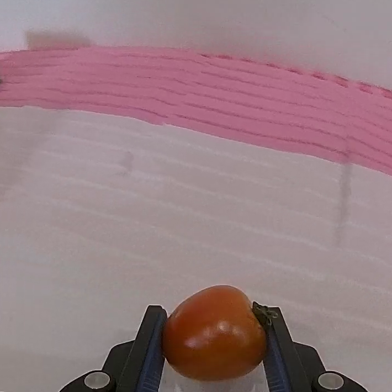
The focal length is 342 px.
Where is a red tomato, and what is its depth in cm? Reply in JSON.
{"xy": [215, 333], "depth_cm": 10.2}
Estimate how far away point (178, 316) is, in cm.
11.0
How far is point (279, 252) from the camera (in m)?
0.185
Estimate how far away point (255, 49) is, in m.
0.334
